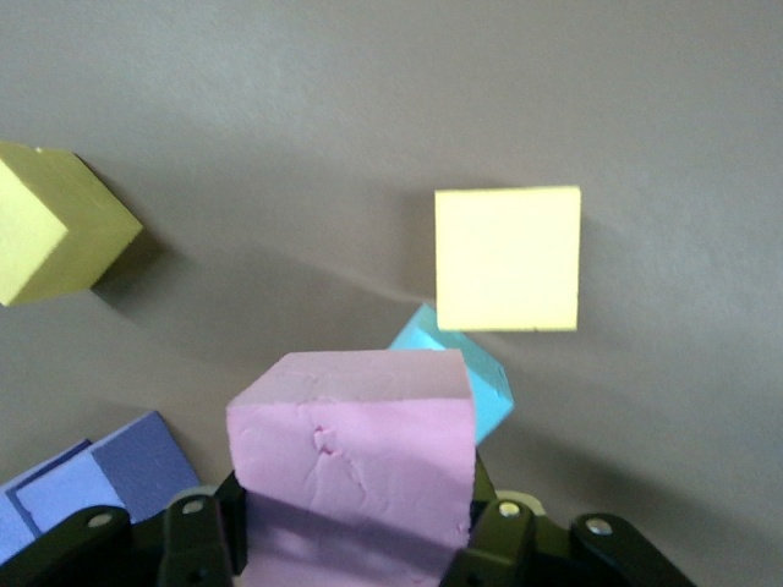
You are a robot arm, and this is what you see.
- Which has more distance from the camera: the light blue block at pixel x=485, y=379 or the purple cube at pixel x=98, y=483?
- the purple cube
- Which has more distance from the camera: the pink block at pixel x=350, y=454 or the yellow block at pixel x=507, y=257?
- the yellow block
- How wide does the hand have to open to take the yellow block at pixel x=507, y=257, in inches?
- 2.4 in
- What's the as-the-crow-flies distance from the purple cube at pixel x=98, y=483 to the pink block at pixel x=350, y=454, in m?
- 0.220 m
